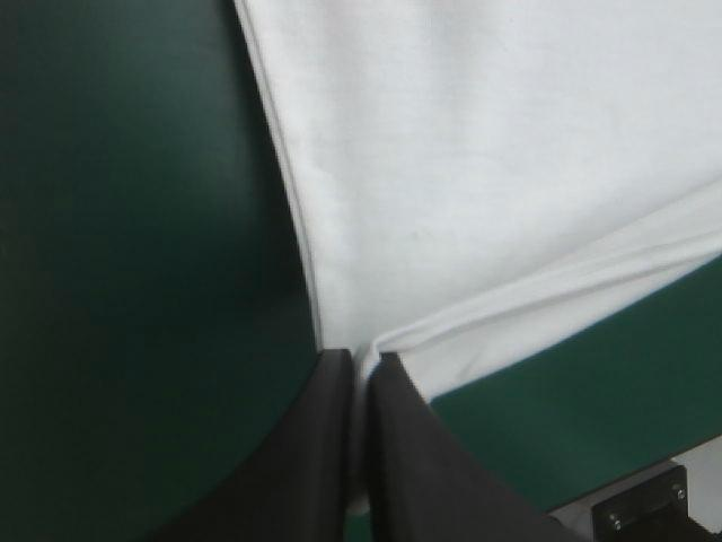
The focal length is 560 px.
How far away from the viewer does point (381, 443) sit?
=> 8.3 centimeters
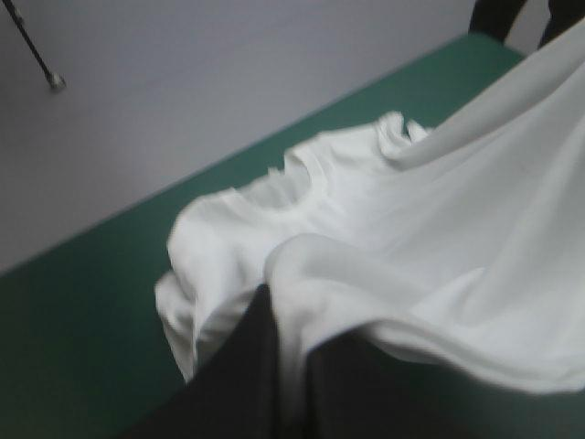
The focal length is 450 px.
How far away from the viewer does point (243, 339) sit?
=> 8.7 centimeters
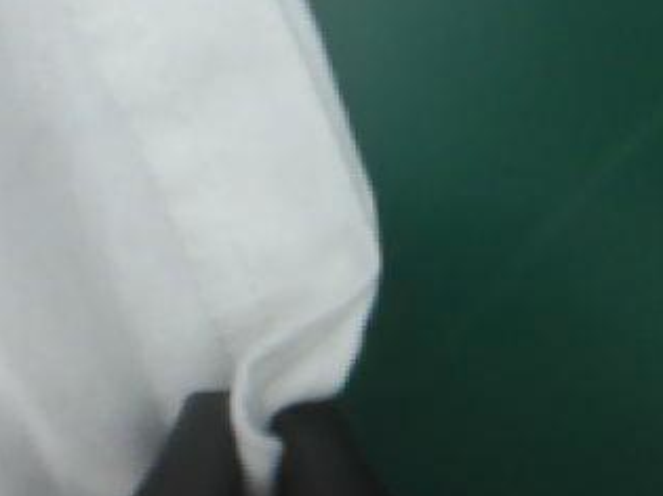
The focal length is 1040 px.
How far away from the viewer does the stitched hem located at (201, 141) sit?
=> 12.1 centimeters
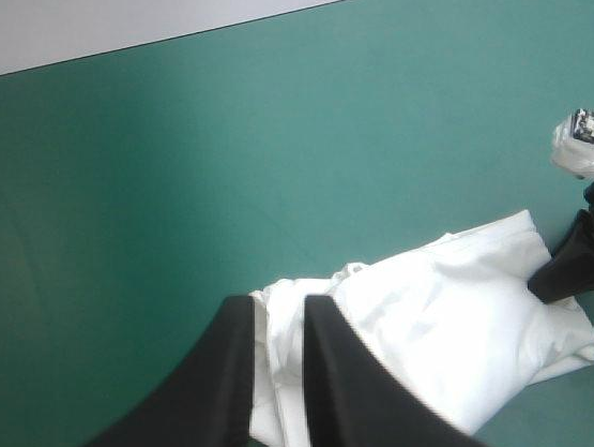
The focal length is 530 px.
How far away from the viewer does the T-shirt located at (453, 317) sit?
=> 45.6 centimeters
